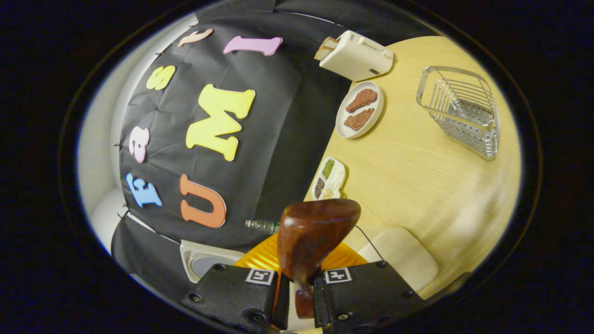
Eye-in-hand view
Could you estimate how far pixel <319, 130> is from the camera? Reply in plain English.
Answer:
The depth of pixel <319, 130> is 617 millimetres.
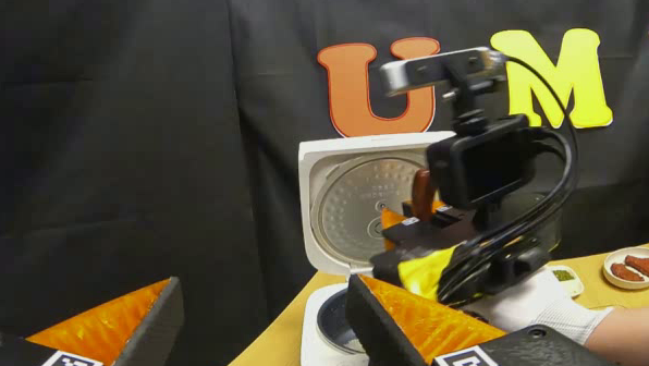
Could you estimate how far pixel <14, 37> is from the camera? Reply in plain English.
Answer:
The depth of pixel <14, 37> is 378 millimetres.
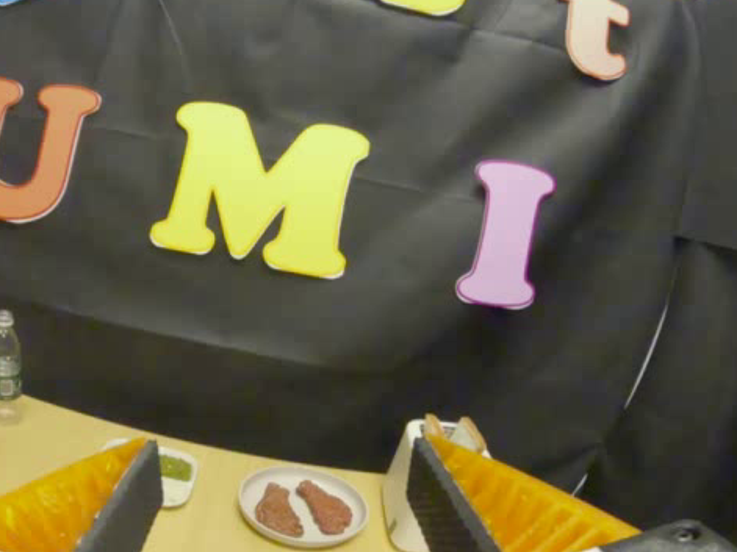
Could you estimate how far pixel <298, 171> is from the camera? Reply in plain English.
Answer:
The depth of pixel <298, 171> is 866 millimetres.
